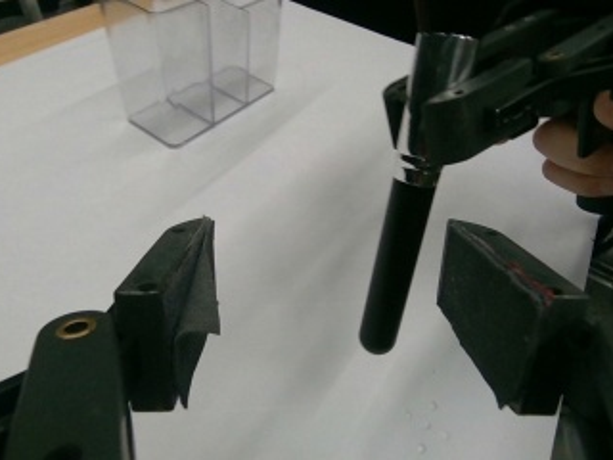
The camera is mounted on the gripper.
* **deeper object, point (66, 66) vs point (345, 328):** point (66, 66)
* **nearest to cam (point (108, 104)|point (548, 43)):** point (548, 43)
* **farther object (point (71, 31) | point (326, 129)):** point (71, 31)
